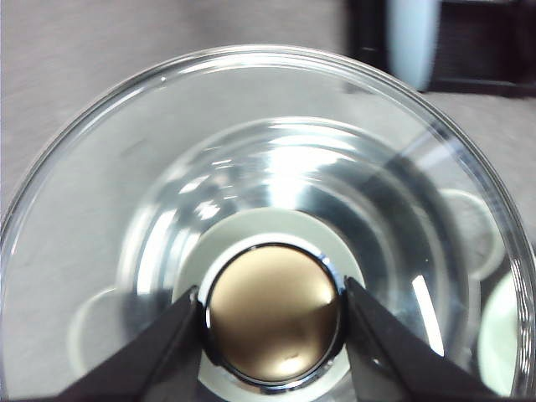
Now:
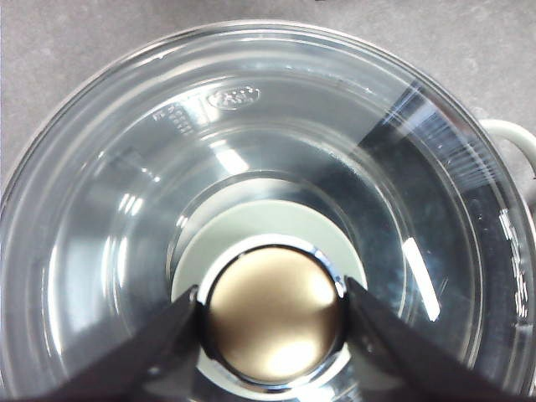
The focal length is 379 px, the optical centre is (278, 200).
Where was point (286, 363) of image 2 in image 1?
moved
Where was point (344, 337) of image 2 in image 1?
on the gripper
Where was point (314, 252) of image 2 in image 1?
moved
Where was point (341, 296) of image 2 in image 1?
moved
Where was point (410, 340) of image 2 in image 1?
on the gripper
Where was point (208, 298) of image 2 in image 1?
moved
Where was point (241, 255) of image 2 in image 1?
moved
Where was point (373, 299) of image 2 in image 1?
on the gripper
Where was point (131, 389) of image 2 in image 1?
on the gripper
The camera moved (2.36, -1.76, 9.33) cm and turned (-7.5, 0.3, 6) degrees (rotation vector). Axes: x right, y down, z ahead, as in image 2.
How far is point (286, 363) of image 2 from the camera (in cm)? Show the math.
Same point in image 1: it moved, so can't triangulate
Depth by eye ~ 10.8 cm
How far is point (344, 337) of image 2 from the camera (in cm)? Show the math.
Same point in image 1: it moves with the camera, so can't triangulate
Depth by eye ~ 11.3 cm
